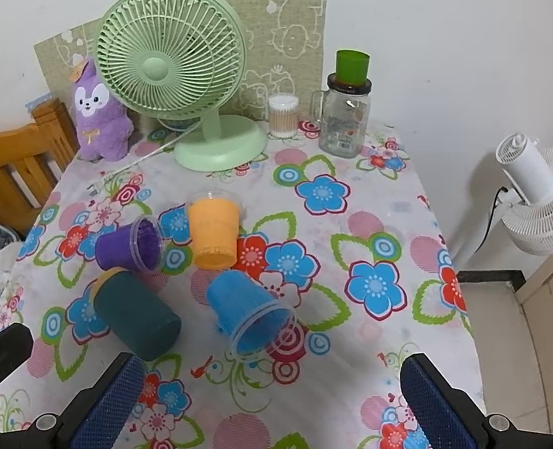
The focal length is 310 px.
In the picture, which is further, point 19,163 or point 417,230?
point 19,163

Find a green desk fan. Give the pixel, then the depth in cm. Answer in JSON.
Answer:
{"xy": [174, 70], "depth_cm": 34.4}

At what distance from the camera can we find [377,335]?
32.5 cm

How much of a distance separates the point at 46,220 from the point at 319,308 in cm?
51.2

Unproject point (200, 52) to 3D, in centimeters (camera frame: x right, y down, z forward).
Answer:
(-9.1, -21.5, 33.2)

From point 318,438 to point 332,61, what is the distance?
0.613 meters

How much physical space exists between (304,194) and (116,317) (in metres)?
0.321

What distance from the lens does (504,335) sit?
1.008 m

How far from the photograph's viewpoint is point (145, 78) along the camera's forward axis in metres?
0.351

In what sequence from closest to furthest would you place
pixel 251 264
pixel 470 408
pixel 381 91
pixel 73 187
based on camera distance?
pixel 470 408, pixel 251 264, pixel 73 187, pixel 381 91

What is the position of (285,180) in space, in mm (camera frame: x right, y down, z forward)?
(14, -72, 503)

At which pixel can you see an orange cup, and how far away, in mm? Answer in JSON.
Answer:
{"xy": [214, 234], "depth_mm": 357}

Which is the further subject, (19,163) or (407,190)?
(19,163)

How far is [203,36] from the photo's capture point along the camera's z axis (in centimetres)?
31.5

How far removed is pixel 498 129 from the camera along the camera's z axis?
24.00 inches

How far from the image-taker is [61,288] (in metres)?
0.372

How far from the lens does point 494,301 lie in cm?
111.5

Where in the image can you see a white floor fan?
(545, 196)

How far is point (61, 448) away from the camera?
0.049m

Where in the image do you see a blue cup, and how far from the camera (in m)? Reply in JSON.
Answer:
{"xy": [247, 314], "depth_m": 0.275}

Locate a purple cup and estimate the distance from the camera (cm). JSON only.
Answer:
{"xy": [129, 246], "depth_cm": 33.6}

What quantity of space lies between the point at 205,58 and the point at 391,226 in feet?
1.126
